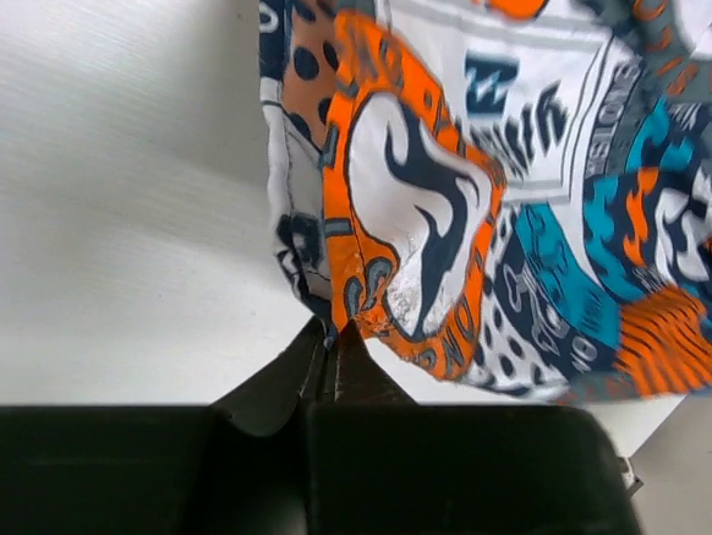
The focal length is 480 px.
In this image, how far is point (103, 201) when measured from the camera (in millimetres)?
248

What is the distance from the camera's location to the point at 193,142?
25.2 cm

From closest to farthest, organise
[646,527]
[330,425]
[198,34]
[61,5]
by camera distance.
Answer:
[330,425], [61,5], [198,34], [646,527]

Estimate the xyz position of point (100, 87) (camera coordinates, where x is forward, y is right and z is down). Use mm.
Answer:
(222, -119, -84)

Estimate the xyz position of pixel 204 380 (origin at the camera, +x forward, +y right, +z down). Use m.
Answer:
(0.336, -0.107, 0.079)

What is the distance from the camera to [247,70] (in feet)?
0.802

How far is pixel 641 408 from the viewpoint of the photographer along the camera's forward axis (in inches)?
26.73

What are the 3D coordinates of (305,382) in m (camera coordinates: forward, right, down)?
(0.091, -0.010, 0.022)

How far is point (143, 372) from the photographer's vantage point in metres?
0.312

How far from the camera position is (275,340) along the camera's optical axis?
344 mm

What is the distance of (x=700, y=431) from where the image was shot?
755 millimetres

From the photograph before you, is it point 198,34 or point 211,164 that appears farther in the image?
point 211,164

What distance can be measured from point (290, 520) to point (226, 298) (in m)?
0.255

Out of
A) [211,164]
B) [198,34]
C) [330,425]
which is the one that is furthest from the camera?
[211,164]

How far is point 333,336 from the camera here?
12.3 cm

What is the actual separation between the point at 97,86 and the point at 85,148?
0.101ft

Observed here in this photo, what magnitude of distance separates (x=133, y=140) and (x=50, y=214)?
2.26 inches

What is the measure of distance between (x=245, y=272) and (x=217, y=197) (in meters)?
0.054

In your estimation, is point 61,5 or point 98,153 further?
point 98,153

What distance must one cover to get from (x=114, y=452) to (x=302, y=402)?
0.051m

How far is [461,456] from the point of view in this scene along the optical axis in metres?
0.032

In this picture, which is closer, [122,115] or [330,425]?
[330,425]
